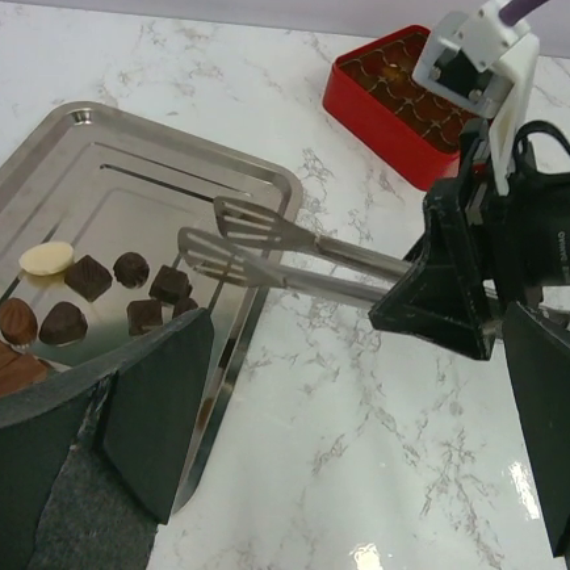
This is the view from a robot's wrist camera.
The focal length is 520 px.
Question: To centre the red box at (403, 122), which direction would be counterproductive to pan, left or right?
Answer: left

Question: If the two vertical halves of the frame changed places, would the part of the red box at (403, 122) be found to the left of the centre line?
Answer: yes

